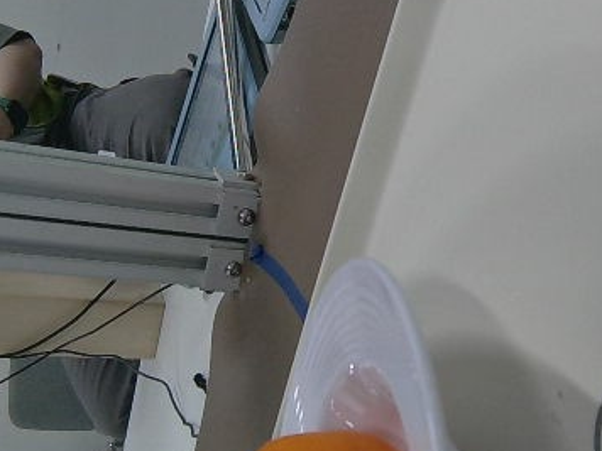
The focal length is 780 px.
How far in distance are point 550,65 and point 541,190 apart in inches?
1.44

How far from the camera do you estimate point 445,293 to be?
0.26 m

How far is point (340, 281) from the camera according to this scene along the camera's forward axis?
10.18 inches

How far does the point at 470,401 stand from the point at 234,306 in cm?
24.6

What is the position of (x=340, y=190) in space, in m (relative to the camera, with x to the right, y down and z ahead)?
(0.018, -0.016, 0.353)

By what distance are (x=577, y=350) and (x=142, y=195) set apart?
0.932ft

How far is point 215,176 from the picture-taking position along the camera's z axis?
44.9cm

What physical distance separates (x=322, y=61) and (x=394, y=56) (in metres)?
0.10

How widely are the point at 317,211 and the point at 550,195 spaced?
0.564 ft

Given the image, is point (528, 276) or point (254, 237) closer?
point (528, 276)

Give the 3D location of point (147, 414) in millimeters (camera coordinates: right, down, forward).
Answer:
(-220, 275, 1155)

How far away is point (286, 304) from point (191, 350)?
59.3 cm

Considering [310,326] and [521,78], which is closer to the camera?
[521,78]

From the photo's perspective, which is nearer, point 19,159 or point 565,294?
point 565,294

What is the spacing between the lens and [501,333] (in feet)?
0.74

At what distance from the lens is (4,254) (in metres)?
0.42

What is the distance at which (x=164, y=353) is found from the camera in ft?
3.60

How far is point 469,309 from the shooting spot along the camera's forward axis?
24.4cm

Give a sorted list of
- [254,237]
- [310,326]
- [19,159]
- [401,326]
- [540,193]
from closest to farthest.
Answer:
1. [401,326]
2. [540,193]
3. [310,326]
4. [19,159]
5. [254,237]

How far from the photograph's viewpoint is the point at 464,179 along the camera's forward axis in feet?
0.84

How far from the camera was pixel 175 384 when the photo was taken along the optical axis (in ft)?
3.36

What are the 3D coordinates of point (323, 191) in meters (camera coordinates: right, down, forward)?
(0.011, -0.016, 0.368)

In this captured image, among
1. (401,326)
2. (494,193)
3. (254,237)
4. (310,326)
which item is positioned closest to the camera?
(401,326)
